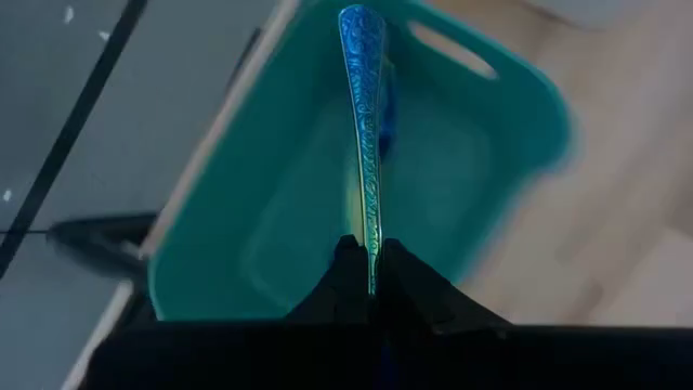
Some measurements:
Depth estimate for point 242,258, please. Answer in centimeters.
23.8 cm
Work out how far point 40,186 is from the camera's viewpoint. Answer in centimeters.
122.6 cm
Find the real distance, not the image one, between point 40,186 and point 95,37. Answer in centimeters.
55.9 cm
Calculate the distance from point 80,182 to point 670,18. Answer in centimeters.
149.7 cm
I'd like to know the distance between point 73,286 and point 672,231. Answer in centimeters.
154.1 cm
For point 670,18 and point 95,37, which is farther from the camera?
Point 95,37
